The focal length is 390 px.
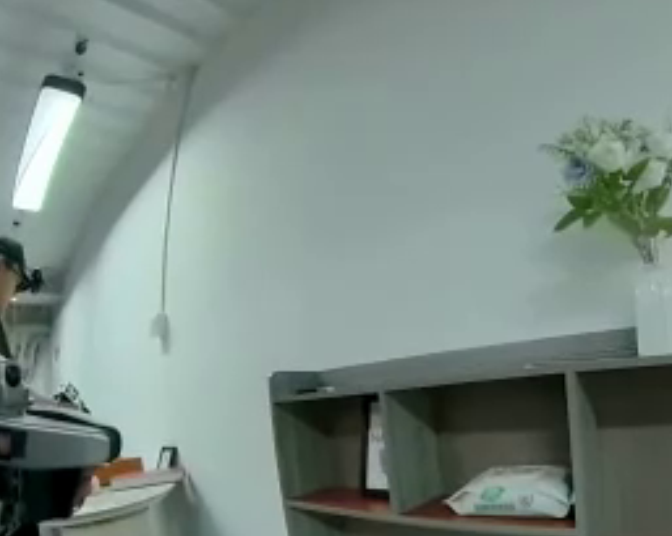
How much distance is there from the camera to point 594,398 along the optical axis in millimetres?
466

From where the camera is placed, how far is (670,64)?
1.686 ft

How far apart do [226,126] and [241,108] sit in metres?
0.107

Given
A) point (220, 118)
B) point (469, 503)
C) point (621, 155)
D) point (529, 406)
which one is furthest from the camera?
point (220, 118)

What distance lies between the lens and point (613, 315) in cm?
48.4

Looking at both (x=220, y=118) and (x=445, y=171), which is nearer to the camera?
(x=445, y=171)

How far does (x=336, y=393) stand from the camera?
0.703 metres

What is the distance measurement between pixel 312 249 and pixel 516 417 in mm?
652

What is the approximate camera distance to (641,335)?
0.401 meters

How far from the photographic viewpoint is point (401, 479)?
58.5 centimetres

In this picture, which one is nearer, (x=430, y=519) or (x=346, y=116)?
(x=430, y=519)

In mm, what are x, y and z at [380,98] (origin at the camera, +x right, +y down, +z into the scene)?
(84, -407, 995)

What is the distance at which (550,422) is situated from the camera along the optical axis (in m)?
0.516

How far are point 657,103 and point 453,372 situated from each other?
0.580 meters

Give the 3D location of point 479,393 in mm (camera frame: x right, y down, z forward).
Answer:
(235, 208, 624)

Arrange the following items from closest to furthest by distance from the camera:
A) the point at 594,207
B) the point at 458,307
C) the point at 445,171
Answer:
the point at 594,207 → the point at 458,307 → the point at 445,171

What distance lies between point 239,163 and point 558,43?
1057mm

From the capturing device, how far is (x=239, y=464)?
3.857 feet

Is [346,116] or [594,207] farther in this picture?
[346,116]

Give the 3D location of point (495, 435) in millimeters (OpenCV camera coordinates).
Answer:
(252, 274, 583)

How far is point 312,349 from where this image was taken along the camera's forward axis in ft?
3.201

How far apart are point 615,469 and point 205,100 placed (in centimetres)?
209.1

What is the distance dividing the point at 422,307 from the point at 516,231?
0.228m
